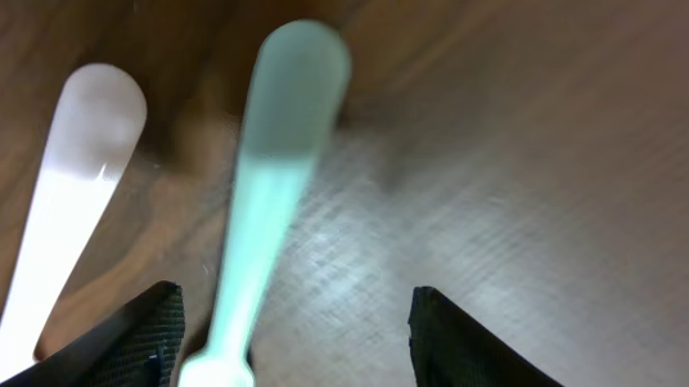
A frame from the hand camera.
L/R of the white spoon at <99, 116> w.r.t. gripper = Left
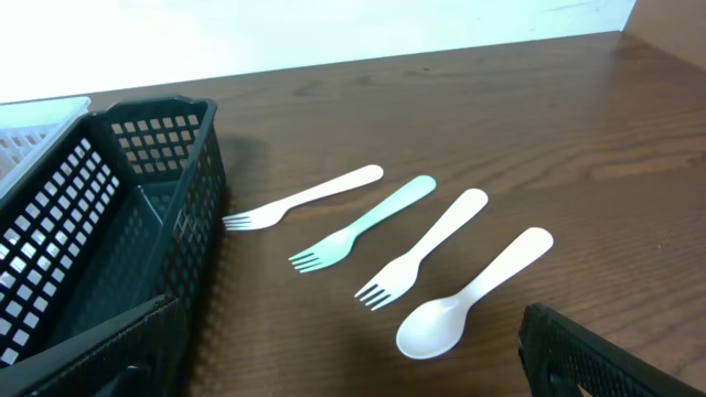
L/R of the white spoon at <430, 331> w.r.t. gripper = Right
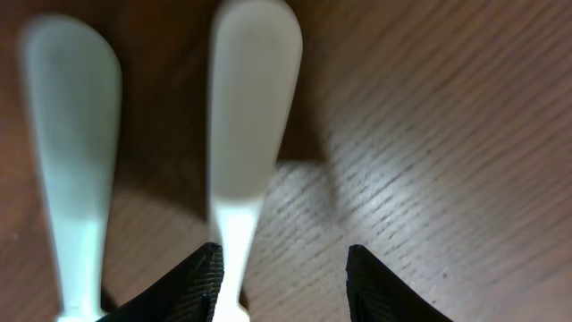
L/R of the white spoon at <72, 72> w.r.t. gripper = Left
